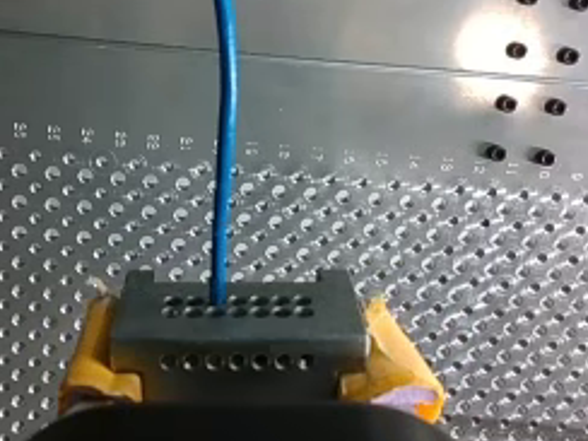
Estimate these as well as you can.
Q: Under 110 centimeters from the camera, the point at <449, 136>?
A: Yes.
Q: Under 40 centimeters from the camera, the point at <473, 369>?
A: No.
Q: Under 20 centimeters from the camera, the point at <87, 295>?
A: No.
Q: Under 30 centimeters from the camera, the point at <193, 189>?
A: No.
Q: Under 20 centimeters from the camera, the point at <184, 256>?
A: No.
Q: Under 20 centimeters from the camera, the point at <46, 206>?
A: No.
